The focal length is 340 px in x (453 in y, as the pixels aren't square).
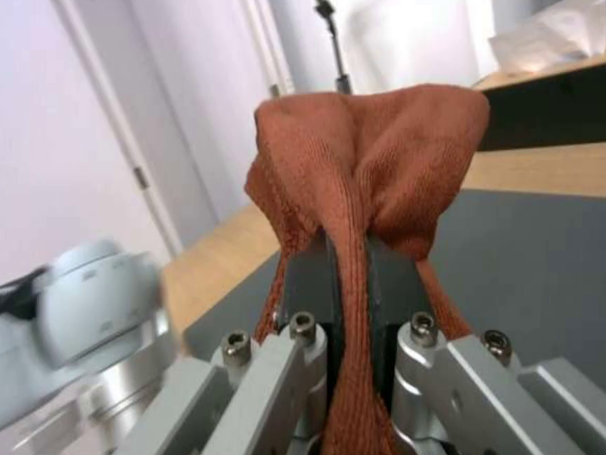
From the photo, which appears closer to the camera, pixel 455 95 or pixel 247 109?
pixel 455 95

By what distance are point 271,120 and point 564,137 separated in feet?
1.61

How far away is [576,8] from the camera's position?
429 mm

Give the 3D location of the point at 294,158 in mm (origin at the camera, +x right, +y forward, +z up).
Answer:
(-4, 150, 23)

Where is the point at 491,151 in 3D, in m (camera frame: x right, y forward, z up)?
(0.309, 0.545, 0.093)

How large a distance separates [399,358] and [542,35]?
0.54 meters

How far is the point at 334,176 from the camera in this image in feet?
0.45

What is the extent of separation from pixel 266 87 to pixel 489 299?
875mm

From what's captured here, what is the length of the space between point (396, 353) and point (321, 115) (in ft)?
0.33

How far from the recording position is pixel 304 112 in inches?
6.61

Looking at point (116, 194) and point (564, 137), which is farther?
point (116, 194)

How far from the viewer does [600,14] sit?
41.9cm

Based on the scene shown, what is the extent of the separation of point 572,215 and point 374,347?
0.37m

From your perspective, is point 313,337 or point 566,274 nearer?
point 313,337

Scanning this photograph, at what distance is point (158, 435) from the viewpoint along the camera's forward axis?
6.6 cm

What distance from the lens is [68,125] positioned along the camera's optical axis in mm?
706

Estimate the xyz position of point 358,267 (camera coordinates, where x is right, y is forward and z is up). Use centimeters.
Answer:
(1.9, 11.5, -1.0)

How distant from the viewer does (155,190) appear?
0.81m

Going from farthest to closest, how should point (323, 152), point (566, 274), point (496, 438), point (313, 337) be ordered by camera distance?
point (566, 274) → point (323, 152) → point (313, 337) → point (496, 438)

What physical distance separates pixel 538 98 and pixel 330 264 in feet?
1.66

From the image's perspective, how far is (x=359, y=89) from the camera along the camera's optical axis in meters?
1.00

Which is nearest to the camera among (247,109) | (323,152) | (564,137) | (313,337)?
(313,337)

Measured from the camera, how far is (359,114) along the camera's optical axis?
0.564ft
